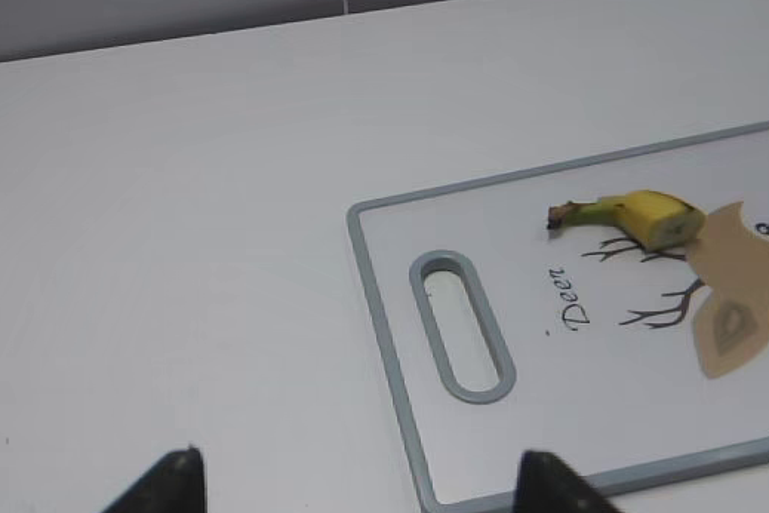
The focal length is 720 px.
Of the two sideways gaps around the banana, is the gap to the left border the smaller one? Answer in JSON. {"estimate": "no"}
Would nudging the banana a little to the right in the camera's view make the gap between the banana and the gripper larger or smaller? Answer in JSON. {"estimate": "larger"}
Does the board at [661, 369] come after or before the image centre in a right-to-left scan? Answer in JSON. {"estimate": "before"}
